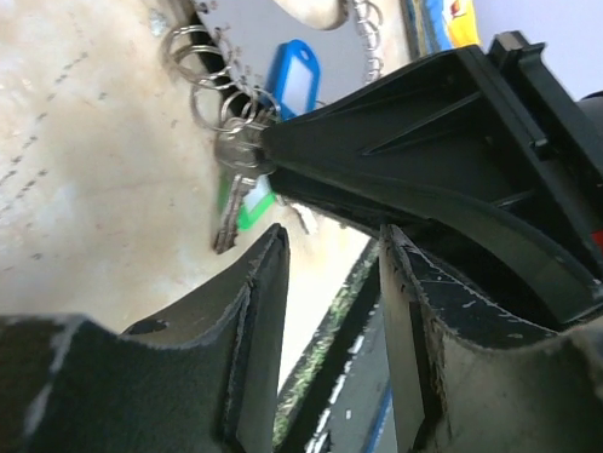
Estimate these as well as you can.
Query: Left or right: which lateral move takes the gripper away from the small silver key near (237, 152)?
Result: Right.
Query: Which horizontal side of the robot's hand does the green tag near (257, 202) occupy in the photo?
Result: Left.
